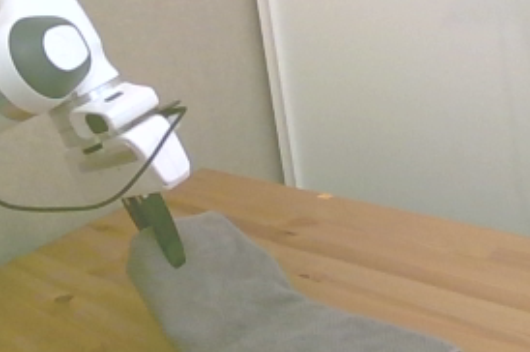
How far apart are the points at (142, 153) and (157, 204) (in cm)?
10.1
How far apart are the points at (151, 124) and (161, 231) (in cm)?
14.1
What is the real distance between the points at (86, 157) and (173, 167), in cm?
15.0
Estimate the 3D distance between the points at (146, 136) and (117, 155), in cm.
7.0
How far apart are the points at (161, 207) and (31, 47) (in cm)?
24.6
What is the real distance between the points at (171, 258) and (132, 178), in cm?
11.0
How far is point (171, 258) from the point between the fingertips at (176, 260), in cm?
1.7
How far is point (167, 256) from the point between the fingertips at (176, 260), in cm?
1.7
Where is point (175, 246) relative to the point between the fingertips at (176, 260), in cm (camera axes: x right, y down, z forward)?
0.0, -1.8, -1.2
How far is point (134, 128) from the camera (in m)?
0.784
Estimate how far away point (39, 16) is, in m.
0.747
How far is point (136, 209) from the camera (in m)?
0.870
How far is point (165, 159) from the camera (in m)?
0.787
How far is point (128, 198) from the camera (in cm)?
87.0
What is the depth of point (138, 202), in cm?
85.9
